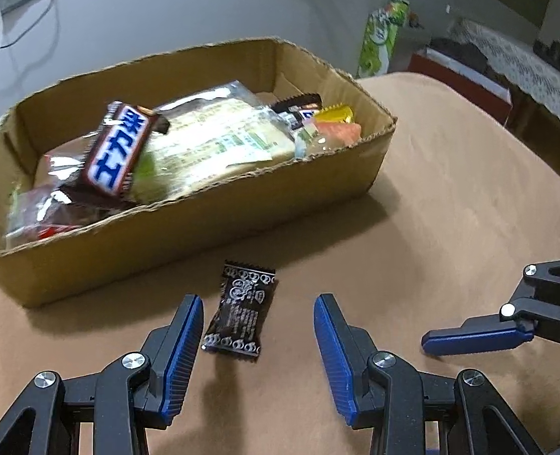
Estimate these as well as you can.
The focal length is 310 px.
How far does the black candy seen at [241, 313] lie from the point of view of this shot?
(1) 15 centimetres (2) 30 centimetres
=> 1
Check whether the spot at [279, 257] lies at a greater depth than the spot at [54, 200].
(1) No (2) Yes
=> 2
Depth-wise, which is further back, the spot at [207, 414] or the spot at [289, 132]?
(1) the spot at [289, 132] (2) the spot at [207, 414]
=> 1
